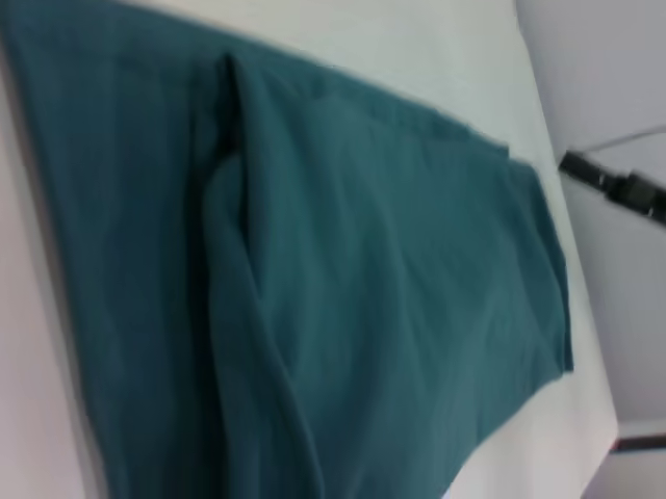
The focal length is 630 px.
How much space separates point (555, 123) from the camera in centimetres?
92.3

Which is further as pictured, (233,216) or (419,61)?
(419,61)

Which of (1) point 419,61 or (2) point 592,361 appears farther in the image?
(2) point 592,361

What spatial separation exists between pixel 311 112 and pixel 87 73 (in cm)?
8.8

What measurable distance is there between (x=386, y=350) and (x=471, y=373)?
0.119m

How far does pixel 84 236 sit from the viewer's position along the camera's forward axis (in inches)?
7.33

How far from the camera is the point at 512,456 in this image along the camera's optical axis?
1.467 ft

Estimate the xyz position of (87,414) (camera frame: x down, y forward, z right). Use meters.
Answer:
(0.044, 0.177, -0.066)

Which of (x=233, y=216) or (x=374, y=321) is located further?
(x=374, y=321)

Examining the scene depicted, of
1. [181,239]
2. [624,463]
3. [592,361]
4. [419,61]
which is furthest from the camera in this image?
[624,463]

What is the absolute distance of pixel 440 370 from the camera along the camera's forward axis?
0.306m

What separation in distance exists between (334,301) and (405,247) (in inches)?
3.95

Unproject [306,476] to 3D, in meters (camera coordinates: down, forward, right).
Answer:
(0.070, 0.200, -0.006)

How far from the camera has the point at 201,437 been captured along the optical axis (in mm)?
203

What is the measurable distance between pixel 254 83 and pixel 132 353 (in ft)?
0.355

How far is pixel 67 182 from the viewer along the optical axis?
0.609 feet

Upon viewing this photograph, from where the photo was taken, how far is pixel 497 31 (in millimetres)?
781

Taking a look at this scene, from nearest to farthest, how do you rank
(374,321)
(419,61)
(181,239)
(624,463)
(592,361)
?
1. (181,239)
2. (374,321)
3. (419,61)
4. (592,361)
5. (624,463)

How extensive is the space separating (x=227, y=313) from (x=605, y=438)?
667 millimetres

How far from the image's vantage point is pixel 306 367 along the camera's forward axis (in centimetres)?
22.1

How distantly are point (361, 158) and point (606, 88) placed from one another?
2.362 feet

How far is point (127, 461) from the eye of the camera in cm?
18.1

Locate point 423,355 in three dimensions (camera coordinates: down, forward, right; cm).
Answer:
(4.7, 29.6, 4.5)
